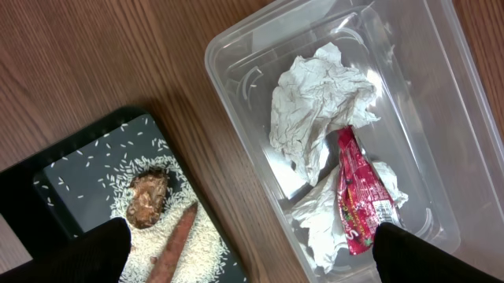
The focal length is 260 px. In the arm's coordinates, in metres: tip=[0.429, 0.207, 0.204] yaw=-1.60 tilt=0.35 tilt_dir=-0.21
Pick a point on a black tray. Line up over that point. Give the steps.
Black tray: pixel (46, 225)
Going straight down, the gripper lands at: (240, 150)
Error right in the picture ≈ -0.226 m
Error up in the picture ≈ -0.090 m
Picture right, in the arm's axes = (cos(yaw), sin(yaw)) = (cos(-1.60), sin(-1.60)) = (-0.029, -1.000)
Picture up, in the arm's axes = (-sin(yaw), cos(yaw)) = (1.000, -0.029)
Move = error right × picture right + error up × picture up = -0.226 × (-0.029, -1.000) + (-0.090) × (1.000, -0.029) = (-0.083, 0.229) m
Target = tip + move = (0.429, 0.207) + (-0.083, 0.229) = (0.346, 0.436) m
Distance to move = √((-0.083)² + 0.229²) = 0.244 m
Lined up before the move (within 0.02 m)? 0.244 ≥ 0.02, so no
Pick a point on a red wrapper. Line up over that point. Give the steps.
Red wrapper: pixel (366, 207)
Going straight down, the gripper lands at: (240, 150)
Error right in the picture ≈ 0.135 m
Error up in the picture ≈ -0.054 m
Picture right, in the arm's axes = (cos(yaw), sin(yaw)) = (cos(-1.60), sin(-1.60)) = (-0.029, -1.000)
Picture up, in the arm's axes = (-sin(yaw), cos(yaw)) = (1.000, -0.029)
Move = error right × picture right + error up × picture up = 0.135 × (-0.029, -1.000) + (-0.054) × (1.000, -0.029) = (-0.058, -0.133) m
Target = tip + move = (0.429, 0.207) + (-0.058, -0.133) = (0.371, 0.074) m
Distance to move = √((-0.058)² + (-0.133)²) = 0.145 m
Lined up before the move (within 0.02 m)? 0.145 ≥ 0.02, so no
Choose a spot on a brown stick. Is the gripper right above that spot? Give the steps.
Brown stick: pixel (163, 270)
Going straight down, the gripper lands at: (240, 150)
Error right in the picture ≈ -0.086 m
Error up in the picture ≈ -0.135 m
Picture right, in the arm's axes = (cos(yaw), sin(yaw)) = (cos(-1.60), sin(-1.60)) = (-0.029, -1.000)
Picture up, in the arm's axes = (-sin(yaw), cos(yaw)) = (1.000, -0.029)
Move = error right × picture right + error up × picture up = -0.086 × (-0.029, -1.000) + (-0.135) × (1.000, -0.029) = (-0.133, 0.090) m
Target = tip + move = (0.429, 0.207) + (-0.133, 0.090) = (0.296, 0.297) m
Distance to move = √((-0.133)² + 0.090²) = 0.161 m
Lined up (within 0.02 m)? 0.161 ≥ 0.02, so no
